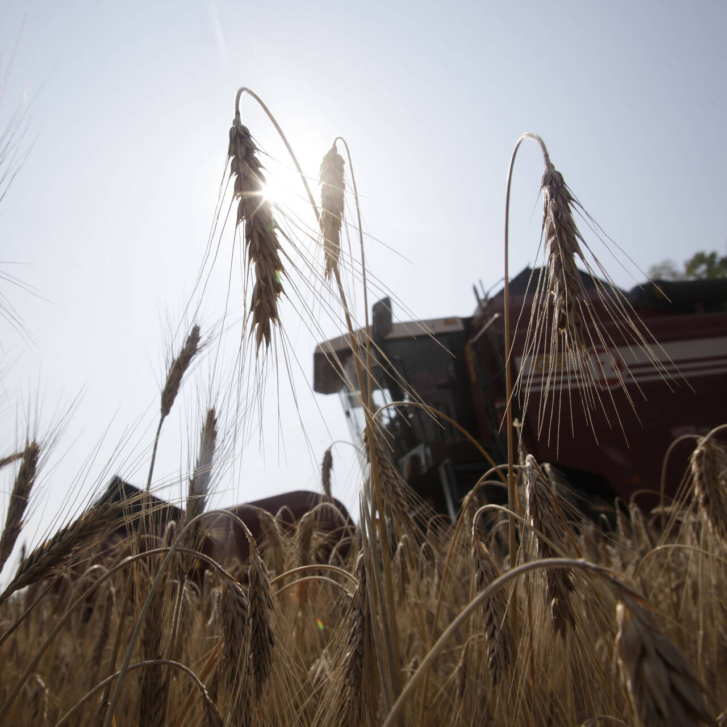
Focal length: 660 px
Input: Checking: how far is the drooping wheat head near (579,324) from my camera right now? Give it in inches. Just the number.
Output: 9.3
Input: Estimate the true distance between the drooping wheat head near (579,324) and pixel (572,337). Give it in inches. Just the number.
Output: 0.2
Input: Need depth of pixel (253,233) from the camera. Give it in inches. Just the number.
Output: 8.8
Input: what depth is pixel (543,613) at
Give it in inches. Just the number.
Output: 9.4
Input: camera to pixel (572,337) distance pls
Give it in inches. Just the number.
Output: 9.3
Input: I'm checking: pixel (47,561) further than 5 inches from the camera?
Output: Yes.
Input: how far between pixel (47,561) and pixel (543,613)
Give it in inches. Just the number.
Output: 7.2
